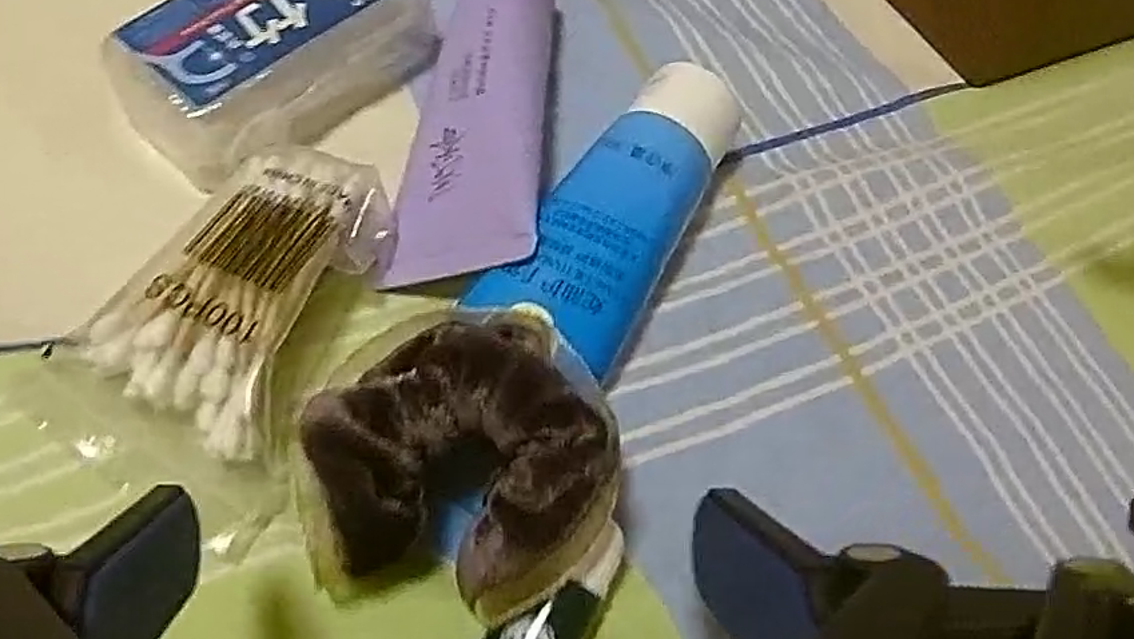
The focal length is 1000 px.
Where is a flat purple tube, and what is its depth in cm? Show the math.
Location: (477, 131)
Edge pixels: (420, 111), (551, 143)
Span in the image = sqrt((551 - 420)^2 + (143 - 111)^2) = 135 px
Physical span ≈ 3.7 cm
Depth = focal length * physical span / span in the image = 1000 * 3.7 / 135 = 27.4 cm
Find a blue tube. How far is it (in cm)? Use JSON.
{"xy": [624, 205], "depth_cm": 23.0}
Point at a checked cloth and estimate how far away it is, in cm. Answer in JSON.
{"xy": [938, 265], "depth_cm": 24.1}
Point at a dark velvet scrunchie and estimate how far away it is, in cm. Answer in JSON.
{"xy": [457, 465], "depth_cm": 17.8}
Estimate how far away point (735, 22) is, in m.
0.305
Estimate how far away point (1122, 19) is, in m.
0.285
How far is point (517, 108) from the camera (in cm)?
25.3
